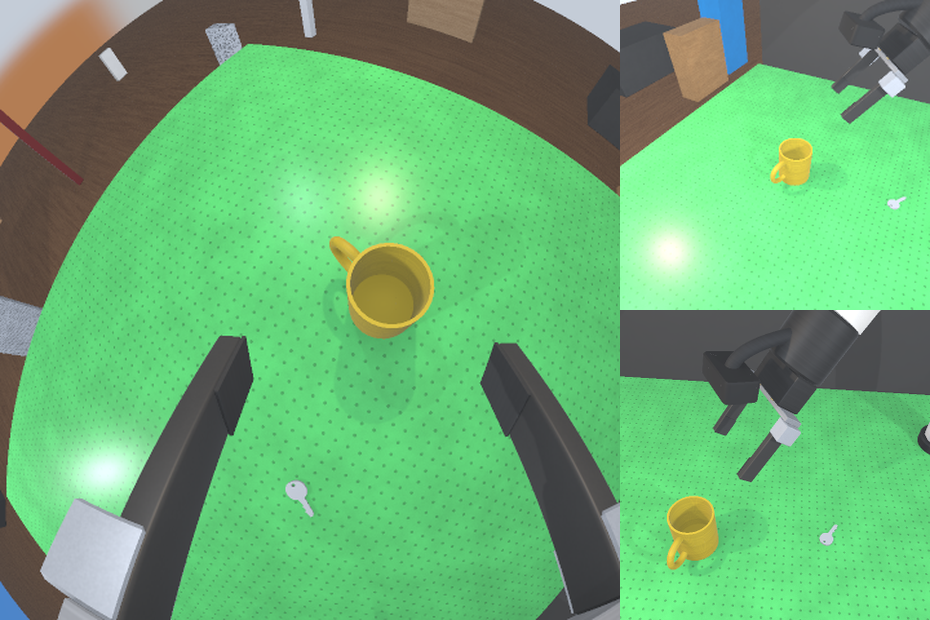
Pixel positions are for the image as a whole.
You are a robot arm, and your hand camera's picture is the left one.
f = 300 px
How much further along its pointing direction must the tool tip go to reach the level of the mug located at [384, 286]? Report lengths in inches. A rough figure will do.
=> 8 in.
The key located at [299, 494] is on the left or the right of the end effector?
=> Left.
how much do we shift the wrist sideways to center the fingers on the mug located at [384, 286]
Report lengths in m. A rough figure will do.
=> 0.03 m right.
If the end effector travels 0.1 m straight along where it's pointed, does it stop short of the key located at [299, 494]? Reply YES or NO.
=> NO.
